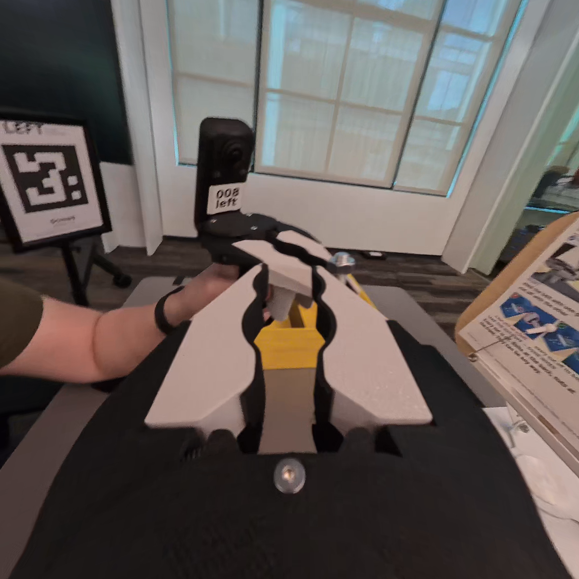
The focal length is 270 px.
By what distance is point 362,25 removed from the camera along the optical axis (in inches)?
89.62

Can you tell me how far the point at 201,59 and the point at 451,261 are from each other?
3.31 metres

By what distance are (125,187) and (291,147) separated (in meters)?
1.56

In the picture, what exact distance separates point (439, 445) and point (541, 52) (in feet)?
12.54

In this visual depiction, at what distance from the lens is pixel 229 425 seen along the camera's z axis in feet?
0.23

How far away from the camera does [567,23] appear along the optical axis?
2144mm

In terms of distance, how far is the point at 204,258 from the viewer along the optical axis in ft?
8.50

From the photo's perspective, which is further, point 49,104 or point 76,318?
point 49,104

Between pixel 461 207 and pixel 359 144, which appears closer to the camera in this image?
pixel 359 144

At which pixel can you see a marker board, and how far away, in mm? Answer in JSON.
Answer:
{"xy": [44, 180], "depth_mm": 670}

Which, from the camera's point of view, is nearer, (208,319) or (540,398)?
(208,319)

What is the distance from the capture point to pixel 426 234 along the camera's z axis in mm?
3246

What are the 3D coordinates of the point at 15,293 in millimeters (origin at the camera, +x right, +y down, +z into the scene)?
(-320, 6, 319)

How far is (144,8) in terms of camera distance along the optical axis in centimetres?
200.6

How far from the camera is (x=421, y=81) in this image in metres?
2.53

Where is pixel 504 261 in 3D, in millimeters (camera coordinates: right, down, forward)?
(2602, -339, 3178)

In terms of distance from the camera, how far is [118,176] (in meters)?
2.30

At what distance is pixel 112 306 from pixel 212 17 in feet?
7.76

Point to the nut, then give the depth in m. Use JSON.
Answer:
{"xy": [342, 260], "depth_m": 0.173}
